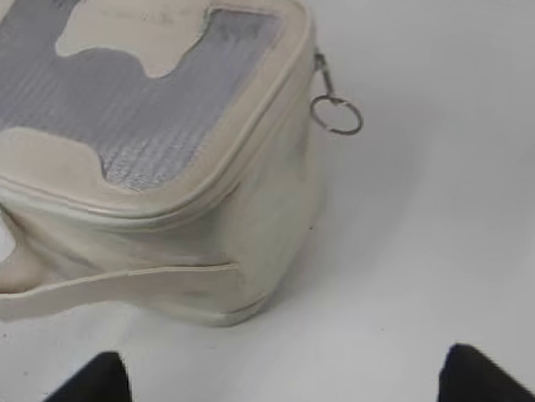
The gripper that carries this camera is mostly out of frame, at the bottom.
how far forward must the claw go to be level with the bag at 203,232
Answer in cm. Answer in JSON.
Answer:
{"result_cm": 14.7}
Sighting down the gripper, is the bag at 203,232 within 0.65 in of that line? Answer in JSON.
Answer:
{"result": false}
